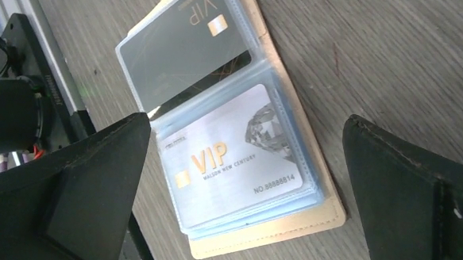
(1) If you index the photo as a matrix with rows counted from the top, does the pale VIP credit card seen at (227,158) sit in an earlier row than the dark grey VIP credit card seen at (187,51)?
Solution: no
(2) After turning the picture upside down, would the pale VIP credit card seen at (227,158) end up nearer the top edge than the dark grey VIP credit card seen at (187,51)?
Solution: yes
